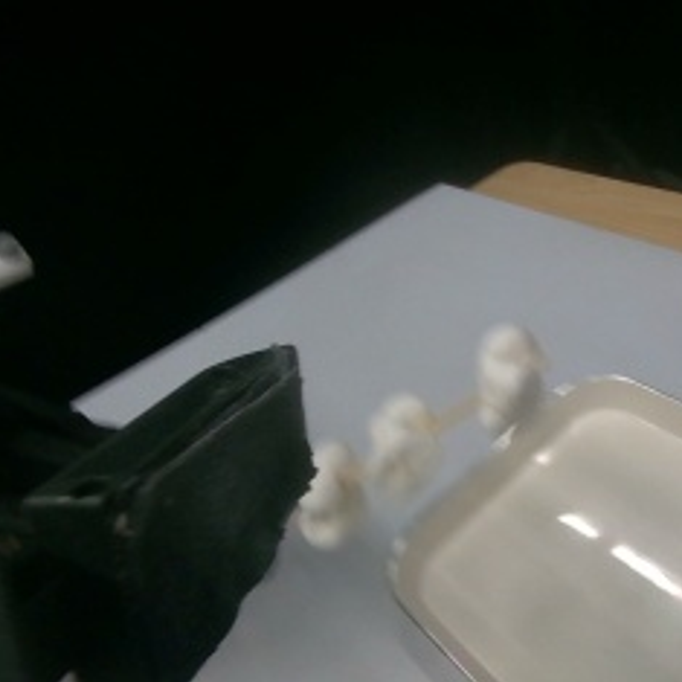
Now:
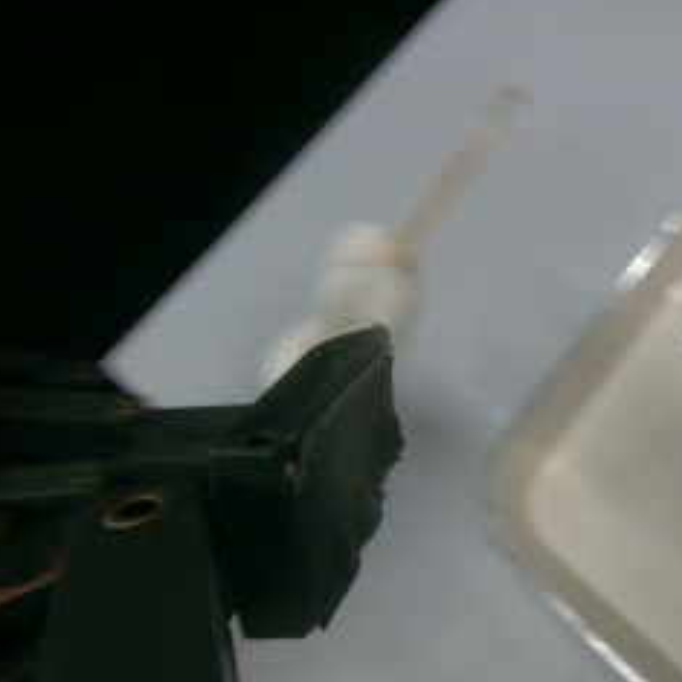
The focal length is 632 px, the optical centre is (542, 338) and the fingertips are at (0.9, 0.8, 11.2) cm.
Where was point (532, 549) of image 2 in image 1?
[423, 615]
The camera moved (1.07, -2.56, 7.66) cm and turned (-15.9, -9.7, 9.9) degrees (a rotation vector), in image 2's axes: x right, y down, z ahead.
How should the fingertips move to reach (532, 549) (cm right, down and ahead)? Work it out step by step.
In image 1: (423, 615)
Lens distortion: small
Corrected for the turn = (423, 615) rotated by (15.9, 9.7, -9.9) degrees = (567, 428)
Shift in y = 428 - 549 = -121 px
Pixels from centre = 428 - 338 = 90 px
Depth = (focal length * move down - pixels from centre * move ahead) / shift = (632 * (-2.56) - 90 * 7.66) / (-121) = (-1617.92 - 689.4) / (-121) = -2307.32 / (-121) = 19.1 cm
Right of the camera = (x - centre x) * depth / focal length = (532 - 542) * 19.1 / 632 = -0.3 cm
Down from the camera = (y - centre y) * depth / focal length = (549 - 338) * 19.1 / 632 = 6.4 cm
From the fingertips = (right, down, depth) - fingertips = (-0.3, 6.4, 19.1) - (0.9, 0.8, 11.2) = (-1.2, 5.6, 7.9) cm
Between the fingers? no
